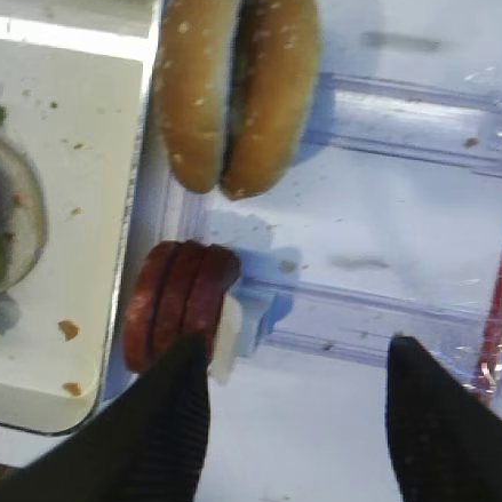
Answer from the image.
Q: How far off is the tray seen at (41, 48) from the hand's fingertips?
A: 246 millimetres
